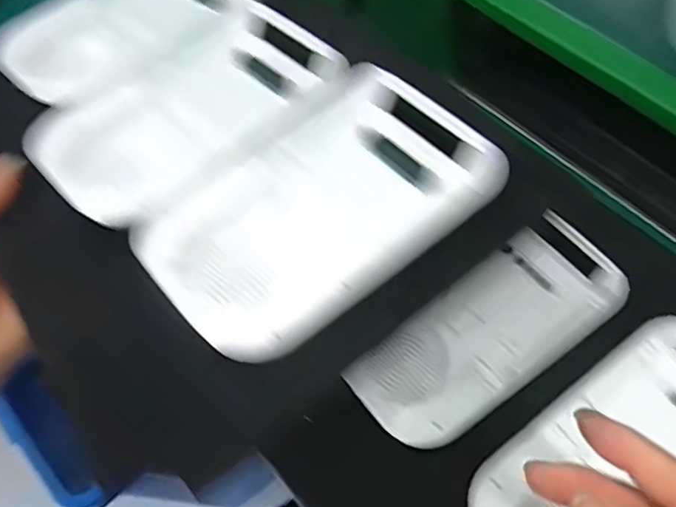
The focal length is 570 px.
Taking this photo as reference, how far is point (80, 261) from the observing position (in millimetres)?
329

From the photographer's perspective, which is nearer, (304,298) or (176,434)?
(304,298)

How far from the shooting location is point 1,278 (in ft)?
1.021

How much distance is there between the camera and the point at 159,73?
34.3 centimetres

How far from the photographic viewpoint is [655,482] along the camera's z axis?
195 millimetres

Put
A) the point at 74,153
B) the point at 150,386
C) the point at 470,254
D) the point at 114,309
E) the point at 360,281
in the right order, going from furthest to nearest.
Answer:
1. the point at 150,386
2. the point at 114,309
3. the point at 74,153
4. the point at 470,254
5. the point at 360,281

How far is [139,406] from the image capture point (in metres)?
0.414

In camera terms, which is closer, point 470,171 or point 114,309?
point 470,171

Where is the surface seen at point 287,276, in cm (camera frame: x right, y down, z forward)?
(-2.2, 1.0, 25.3)

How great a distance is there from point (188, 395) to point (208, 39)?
25.1 cm

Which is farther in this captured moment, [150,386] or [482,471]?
[150,386]

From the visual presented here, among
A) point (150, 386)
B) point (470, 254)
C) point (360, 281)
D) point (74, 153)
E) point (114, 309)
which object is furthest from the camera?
point (150, 386)

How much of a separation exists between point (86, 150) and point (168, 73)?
68 mm

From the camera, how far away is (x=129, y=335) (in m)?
0.386

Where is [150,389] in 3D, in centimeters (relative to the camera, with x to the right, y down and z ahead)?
(-13.6, 9.8, 41.4)

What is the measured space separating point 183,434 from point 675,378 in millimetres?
330

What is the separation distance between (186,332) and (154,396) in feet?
0.183

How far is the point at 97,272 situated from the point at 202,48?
0.148 meters

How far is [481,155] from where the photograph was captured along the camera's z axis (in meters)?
0.271

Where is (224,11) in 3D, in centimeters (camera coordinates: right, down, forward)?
(-7.0, -14.9, 35.6)

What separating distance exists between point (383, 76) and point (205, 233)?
125mm

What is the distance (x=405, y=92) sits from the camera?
11.76 inches

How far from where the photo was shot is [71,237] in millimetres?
311
